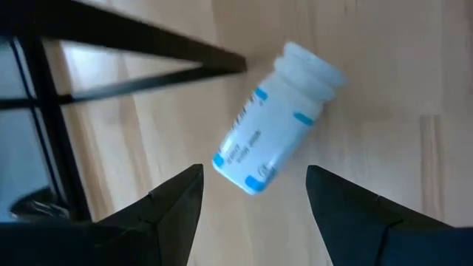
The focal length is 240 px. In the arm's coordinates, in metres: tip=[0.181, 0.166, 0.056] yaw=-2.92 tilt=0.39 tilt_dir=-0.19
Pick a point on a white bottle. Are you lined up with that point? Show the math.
White bottle: pixel (278, 115)
Where the gripper would land: (271, 163)
Offset right in the picture ≈ 0.003 m
Offset up in the picture ≈ 0.026 m
Picture right, in the arm's axes = (cos(yaw), sin(yaw)) = (cos(-2.92), sin(-2.92)) = (-0.976, -0.220)
Picture up, in the arm's axes = (-sin(yaw), cos(yaw)) = (0.220, -0.976)
Move = offset right × picture right + offset up × picture up = 0.003 × (-0.976, -0.220) + 0.026 × (0.220, -0.976) = (0.003, -0.026) m
Target = tip + move = (0.181, 0.166) + (0.003, -0.026) = (0.184, 0.140) m
Distance to move = √(0.003² + (-0.026)²) = 0.026 m
Lined up (within 0.02 m)? 0.026 ≥ 0.02, so no
